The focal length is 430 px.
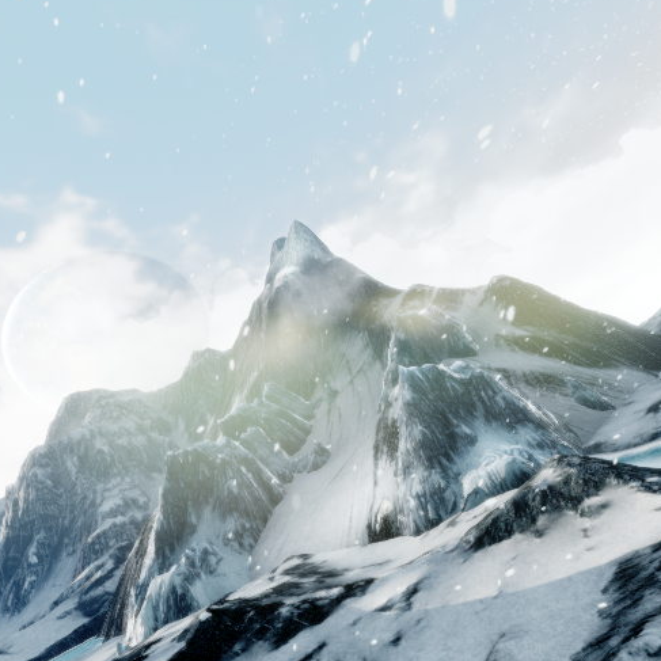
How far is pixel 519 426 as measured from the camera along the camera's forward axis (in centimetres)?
1633

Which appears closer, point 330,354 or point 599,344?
point 599,344

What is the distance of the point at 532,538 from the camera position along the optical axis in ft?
27.7

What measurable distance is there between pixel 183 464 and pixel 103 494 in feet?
135

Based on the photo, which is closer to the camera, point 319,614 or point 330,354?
point 319,614

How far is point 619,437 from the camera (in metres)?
14.6

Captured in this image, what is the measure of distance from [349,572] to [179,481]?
1453 cm

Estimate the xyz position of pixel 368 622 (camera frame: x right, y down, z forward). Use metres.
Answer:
(0.77, 5.73, 8.52)

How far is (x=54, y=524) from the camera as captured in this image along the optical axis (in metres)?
56.7

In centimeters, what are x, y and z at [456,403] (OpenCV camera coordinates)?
(553, 322, 1864)

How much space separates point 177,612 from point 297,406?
19357 mm

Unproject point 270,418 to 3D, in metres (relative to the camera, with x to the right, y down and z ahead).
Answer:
(-4.27, 6.48, 31.96)

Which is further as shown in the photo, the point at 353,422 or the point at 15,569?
the point at 15,569

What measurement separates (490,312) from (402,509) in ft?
61.2

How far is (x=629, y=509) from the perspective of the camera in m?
7.36

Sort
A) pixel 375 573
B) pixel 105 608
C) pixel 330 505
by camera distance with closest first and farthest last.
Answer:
pixel 375 573 < pixel 330 505 < pixel 105 608

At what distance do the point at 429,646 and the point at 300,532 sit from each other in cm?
1342

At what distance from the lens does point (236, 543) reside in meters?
20.5

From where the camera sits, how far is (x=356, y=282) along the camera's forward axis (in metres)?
45.4

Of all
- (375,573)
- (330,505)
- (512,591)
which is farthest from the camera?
(330,505)

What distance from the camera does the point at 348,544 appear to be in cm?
1658

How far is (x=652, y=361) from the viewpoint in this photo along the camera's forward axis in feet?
78.7

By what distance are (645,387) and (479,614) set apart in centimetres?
1749
